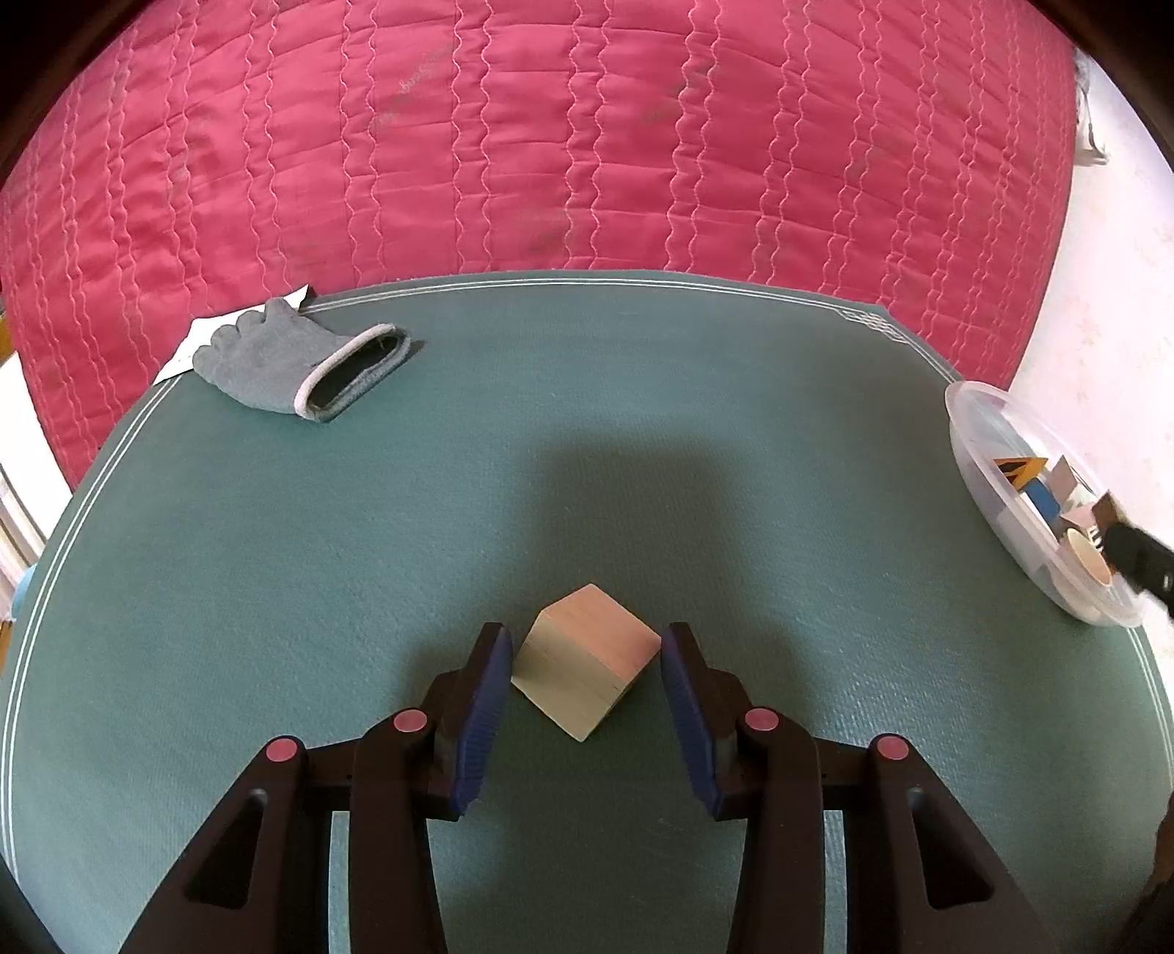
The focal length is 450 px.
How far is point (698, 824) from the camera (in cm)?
10.1
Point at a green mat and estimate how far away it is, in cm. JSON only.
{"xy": [513, 456], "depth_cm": 19.6}
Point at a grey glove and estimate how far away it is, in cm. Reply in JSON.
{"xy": [293, 362], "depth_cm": 21.7}
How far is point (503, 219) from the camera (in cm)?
33.7
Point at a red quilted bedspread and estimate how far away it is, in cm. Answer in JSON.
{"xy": [551, 132], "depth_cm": 28.7}
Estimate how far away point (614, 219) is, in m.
0.356
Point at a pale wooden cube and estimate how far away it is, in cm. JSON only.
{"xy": [587, 672], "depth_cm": 11.1}
